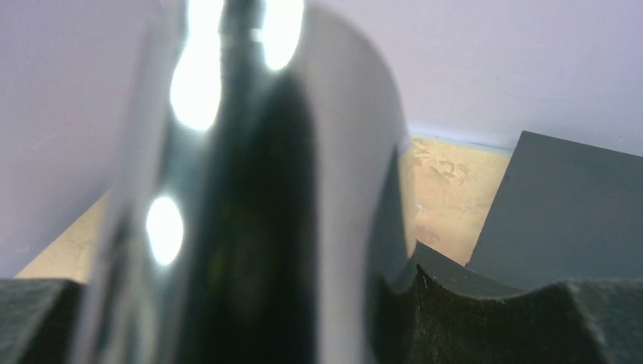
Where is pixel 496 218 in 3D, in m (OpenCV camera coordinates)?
(0.207, 0.038, 0.403)

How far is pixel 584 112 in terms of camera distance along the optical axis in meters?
0.446

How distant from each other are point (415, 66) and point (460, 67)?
2.73 inches

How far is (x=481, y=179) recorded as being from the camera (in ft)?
1.626

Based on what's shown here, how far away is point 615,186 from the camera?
40.0cm

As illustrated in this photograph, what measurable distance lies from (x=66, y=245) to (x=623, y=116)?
873mm

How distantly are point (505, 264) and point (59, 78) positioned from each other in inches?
29.51

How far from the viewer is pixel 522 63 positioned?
17.35 inches

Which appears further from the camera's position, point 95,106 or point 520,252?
point 95,106

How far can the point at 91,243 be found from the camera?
55.5cm

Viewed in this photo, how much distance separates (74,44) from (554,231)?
796 mm

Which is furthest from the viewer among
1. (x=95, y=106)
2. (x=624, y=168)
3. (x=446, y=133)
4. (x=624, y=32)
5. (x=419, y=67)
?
(x=95, y=106)

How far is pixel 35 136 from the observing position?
0.559m

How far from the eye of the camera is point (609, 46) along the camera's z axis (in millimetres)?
383

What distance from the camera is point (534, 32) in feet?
1.340

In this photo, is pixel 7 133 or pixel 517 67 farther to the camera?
pixel 7 133

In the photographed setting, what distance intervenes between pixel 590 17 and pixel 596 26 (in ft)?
0.044

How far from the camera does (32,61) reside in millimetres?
531

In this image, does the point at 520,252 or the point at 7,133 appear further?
the point at 7,133

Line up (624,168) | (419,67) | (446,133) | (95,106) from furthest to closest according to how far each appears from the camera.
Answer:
(95,106)
(446,133)
(419,67)
(624,168)

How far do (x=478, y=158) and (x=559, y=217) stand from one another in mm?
161

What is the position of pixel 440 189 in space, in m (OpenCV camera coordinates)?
(0.171, 0.003, 0.498)

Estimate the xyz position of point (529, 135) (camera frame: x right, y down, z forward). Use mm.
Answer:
(295, -76, 477)
